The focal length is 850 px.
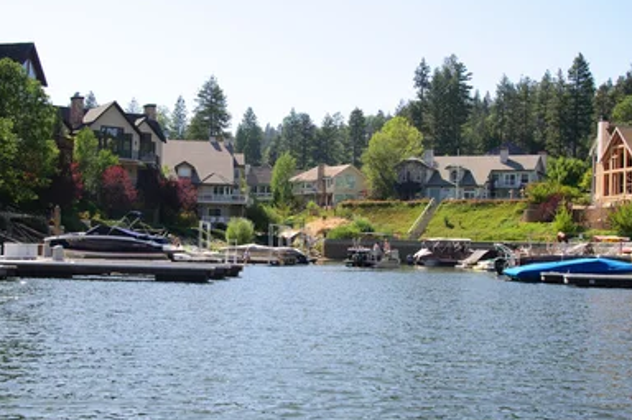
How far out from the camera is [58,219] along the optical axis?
2462 inches

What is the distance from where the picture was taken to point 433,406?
1658 cm

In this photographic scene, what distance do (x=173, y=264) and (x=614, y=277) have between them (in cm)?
2923

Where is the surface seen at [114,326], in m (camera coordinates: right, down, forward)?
(-6.45, 3.74, 27.07)

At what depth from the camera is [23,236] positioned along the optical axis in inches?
2464

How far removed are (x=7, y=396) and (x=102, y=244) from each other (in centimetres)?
4494

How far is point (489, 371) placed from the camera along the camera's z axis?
2081 cm

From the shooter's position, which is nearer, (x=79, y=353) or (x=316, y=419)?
(x=316, y=419)

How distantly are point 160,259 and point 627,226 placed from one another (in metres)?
42.9

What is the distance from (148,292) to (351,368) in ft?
76.7

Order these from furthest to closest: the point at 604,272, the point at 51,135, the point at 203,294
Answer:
the point at 51,135, the point at 604,272, the point at 203,294

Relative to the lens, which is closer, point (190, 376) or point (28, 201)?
point (190, 376)

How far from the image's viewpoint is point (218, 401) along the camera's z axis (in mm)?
16303

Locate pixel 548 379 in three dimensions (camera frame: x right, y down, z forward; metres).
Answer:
(5.48, 3.99, 19.88)

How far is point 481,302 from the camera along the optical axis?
4238 cm

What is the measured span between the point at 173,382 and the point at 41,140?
50628 millimetres

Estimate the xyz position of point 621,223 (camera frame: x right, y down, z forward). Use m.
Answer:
(27.85, 1.21, 77.37)

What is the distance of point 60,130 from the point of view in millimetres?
78353

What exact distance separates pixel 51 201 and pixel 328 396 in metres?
58.7

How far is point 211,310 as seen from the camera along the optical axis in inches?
1339

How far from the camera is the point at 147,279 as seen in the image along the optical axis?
5142cm

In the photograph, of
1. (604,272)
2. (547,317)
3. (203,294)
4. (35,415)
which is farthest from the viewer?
(604,272)

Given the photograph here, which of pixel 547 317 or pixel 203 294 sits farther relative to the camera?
pixel 203 294
